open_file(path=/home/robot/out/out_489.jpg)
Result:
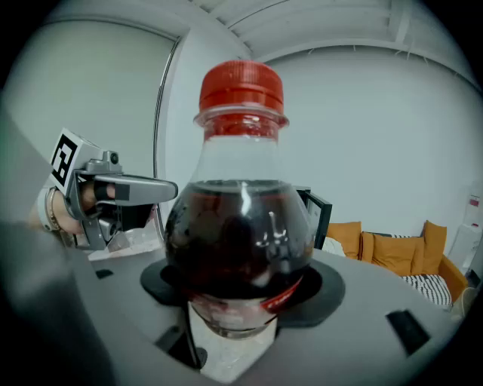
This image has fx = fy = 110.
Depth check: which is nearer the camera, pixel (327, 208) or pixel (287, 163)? Pixel (327, 208)
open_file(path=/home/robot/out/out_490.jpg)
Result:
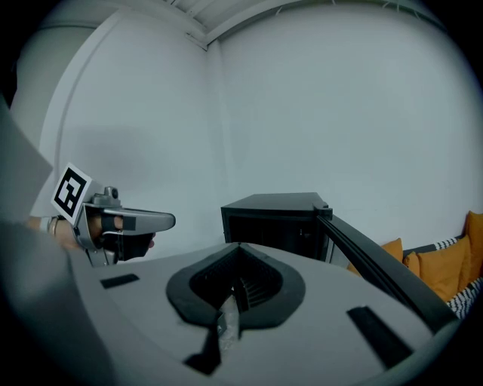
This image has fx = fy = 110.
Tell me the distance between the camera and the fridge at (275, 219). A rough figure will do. 36 centimetres
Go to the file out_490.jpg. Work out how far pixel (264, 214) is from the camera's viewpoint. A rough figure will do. 38 centimetres
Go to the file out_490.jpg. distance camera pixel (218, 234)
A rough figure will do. 84 centimetres
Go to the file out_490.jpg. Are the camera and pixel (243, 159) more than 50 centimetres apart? Yep
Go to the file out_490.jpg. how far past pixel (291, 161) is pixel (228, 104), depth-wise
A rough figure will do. 15 centimetres
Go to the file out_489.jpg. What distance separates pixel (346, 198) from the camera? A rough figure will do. 91 centimetres
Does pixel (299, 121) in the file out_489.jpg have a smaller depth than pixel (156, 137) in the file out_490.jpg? Nope
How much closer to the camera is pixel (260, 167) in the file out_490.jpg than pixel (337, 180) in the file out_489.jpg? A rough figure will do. 21 centimetres
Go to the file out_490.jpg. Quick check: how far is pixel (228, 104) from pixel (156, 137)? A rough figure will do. 60 centimetres
